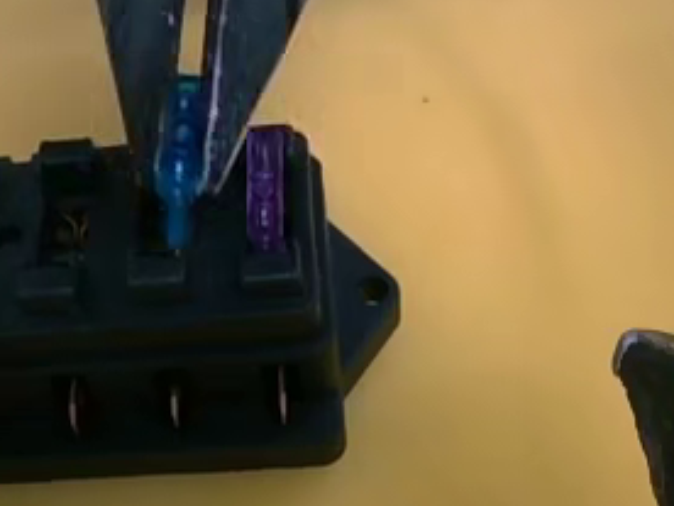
Depth of the teal fuse at pixel column 179, row 165 from the viewer, in mm? 130
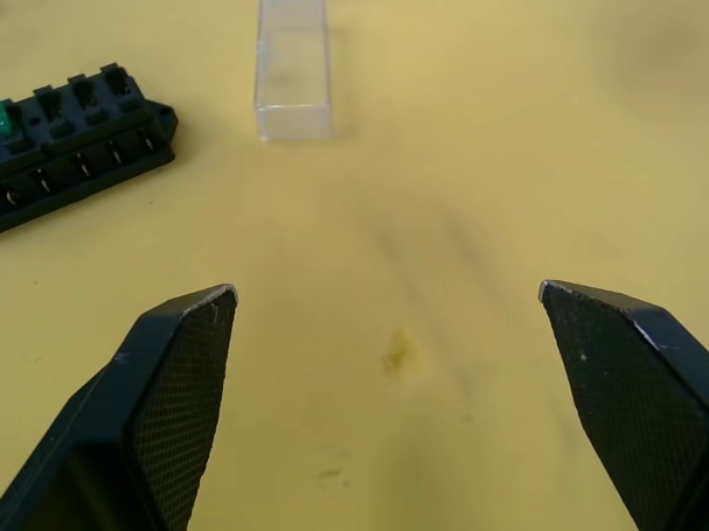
Depth of pixel column 702, row 484 from the viewer, in mm? 60
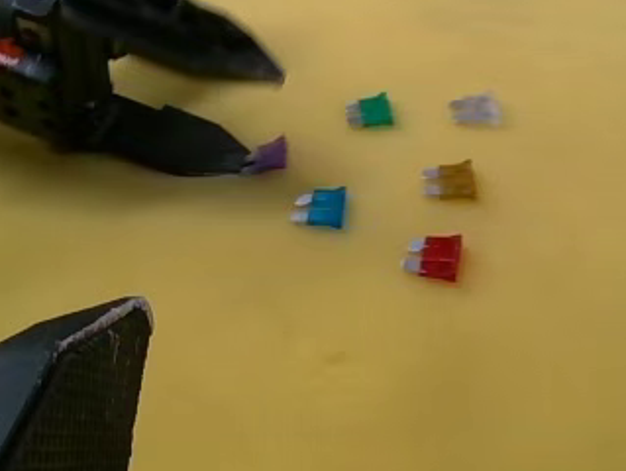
Depth of pixel column 38, row 350 from the viewer, in mm? 75
